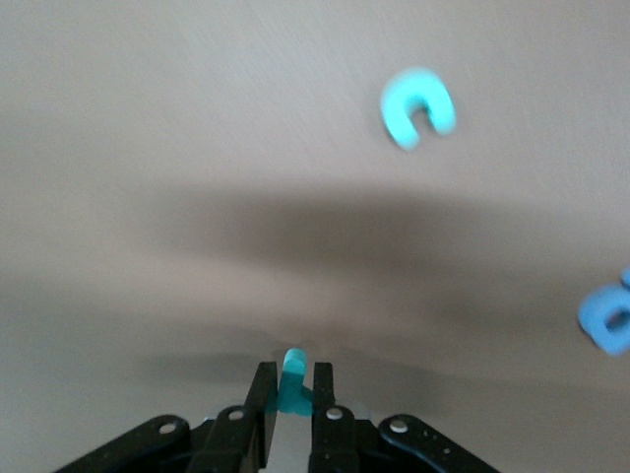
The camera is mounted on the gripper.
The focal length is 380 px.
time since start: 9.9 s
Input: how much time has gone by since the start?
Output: 9.9 s
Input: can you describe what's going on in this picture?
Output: a black gripper at the bottom is holding a small teal piece in front of a plain greyish surface. another curved teal piece sits nearer the top, and a blue piece with a hole in it is partly cut off at the right edge. there are soft, blurry shadows across the surface.
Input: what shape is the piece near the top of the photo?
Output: a curved arch, like a horseshoe
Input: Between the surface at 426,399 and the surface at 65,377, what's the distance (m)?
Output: 0.171 meters
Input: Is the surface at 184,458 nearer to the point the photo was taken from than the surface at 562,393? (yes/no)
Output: yes
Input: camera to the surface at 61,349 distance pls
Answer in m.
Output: 0.176 meters
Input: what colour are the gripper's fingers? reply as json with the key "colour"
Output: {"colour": "black"}
